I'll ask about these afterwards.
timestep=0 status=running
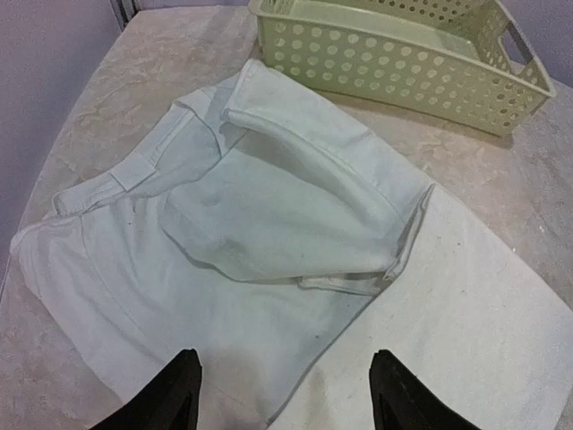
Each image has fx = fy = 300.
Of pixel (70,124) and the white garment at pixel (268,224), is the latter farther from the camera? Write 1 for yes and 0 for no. 0
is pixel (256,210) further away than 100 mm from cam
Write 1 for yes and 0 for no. 1
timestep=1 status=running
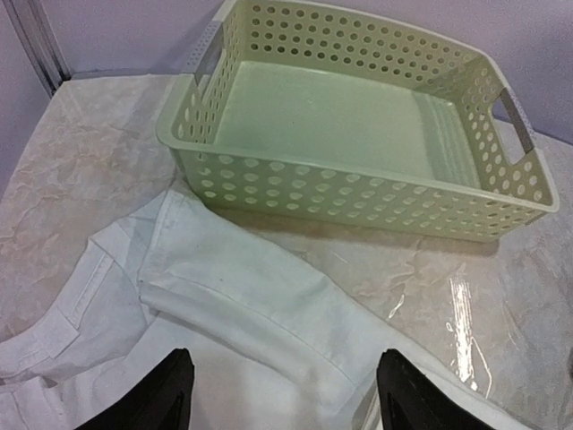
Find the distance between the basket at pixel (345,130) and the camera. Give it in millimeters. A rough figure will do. 283 mm.
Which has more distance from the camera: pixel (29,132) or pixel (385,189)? Pixel (29,132) is more distant.
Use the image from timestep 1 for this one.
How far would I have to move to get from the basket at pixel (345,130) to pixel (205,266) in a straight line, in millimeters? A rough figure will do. The distance is about 184 mm.
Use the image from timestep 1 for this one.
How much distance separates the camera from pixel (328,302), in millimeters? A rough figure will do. Roughly 192 mm from the viewpoint.
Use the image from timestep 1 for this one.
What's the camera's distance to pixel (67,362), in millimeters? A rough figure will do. Maybe 162 mm.
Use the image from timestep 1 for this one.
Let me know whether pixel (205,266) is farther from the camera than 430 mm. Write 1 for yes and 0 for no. 0
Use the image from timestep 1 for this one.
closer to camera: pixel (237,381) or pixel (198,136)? Looks like pixel (237,381).
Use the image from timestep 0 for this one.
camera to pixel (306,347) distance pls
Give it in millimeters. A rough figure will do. Around 180 mm.
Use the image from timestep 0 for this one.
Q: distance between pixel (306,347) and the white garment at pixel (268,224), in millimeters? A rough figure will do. Straight line: 82 mm.
